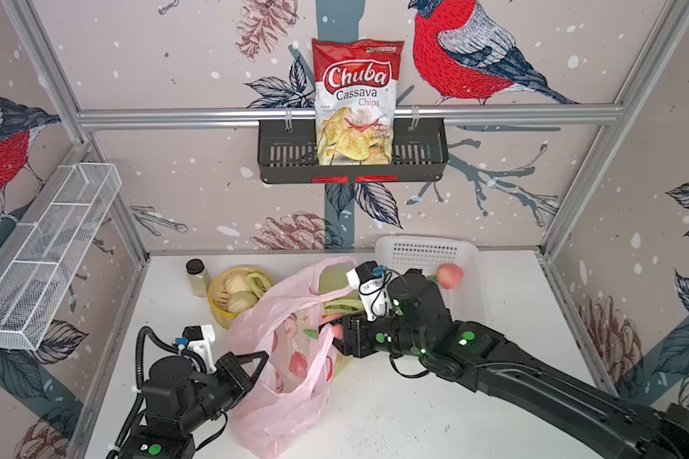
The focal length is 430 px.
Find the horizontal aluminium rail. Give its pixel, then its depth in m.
(512, 114), 0.967 m
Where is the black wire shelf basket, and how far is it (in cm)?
(287, 150), 95.8 cm
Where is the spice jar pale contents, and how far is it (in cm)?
(197, 275), 107.2 cm
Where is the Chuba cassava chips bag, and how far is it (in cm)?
(355, 120), 87.0 cm
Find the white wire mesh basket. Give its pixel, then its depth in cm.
(43, 254), 80.0 cm
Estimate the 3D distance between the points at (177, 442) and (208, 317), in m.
0.528
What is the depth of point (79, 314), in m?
0.986
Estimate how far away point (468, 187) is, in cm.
114.7
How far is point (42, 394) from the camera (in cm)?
85.6
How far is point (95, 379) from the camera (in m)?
1.036
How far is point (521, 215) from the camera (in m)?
1.216
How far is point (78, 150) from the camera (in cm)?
95.8
